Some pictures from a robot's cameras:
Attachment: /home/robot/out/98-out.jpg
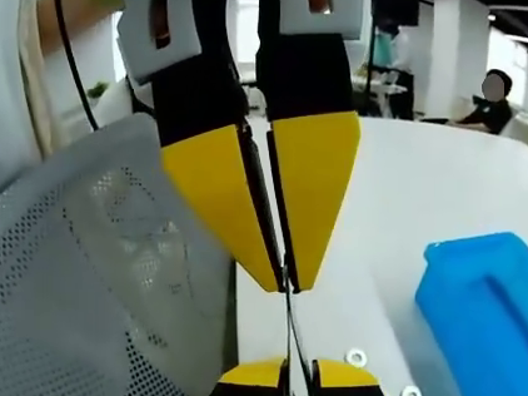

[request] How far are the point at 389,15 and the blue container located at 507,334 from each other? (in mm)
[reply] ~1850 mm
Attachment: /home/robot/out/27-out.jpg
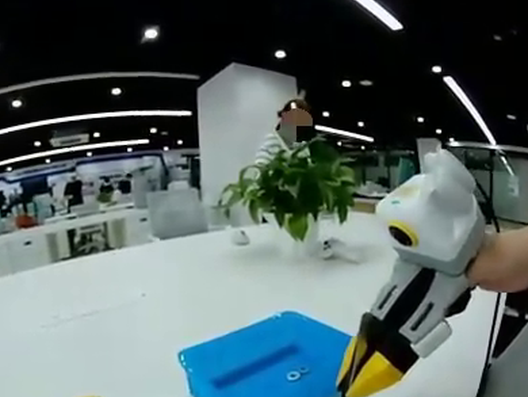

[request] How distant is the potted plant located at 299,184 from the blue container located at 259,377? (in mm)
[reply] ~514 mm
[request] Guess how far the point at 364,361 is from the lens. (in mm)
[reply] ~195 mm
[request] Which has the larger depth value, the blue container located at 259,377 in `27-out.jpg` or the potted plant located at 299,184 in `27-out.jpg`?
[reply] the potted plant
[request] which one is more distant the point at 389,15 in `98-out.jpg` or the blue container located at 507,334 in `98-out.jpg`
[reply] the point at 389,15 in `98-out.jpg`
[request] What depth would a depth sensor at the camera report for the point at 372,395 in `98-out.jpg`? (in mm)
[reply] ~60 mm
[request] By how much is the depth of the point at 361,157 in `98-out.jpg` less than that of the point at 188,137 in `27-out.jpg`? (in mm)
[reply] 4662 mm
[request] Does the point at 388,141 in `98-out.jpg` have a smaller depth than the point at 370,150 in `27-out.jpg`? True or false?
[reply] true
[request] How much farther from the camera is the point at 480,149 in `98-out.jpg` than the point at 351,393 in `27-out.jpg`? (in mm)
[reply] 356 mm
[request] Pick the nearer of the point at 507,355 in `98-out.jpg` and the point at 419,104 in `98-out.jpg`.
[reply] the point at 507,355 in `98-out.jpg`
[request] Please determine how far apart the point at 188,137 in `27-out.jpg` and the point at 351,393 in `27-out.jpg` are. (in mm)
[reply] ~5298 mm
